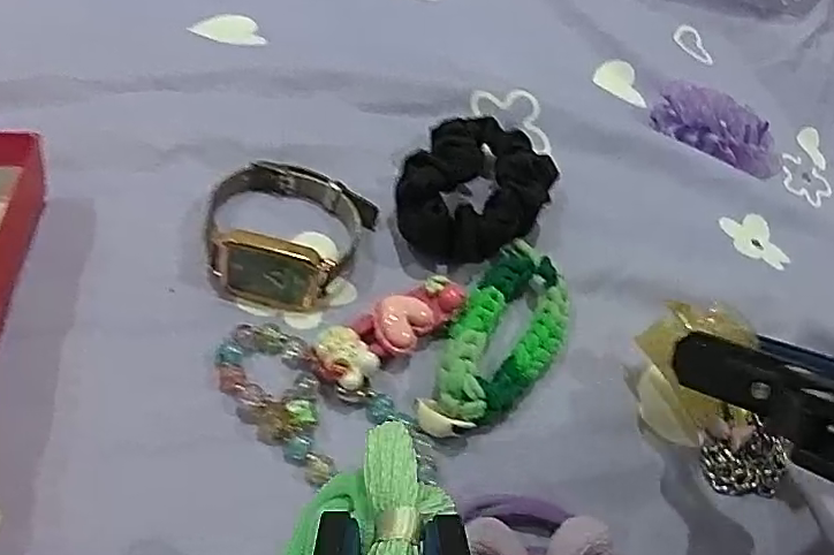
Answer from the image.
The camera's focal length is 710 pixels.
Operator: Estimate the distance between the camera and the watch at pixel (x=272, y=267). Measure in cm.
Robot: Its depth is about 23.1 cm.
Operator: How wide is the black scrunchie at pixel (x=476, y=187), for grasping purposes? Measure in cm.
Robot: About 5.0 cm across.
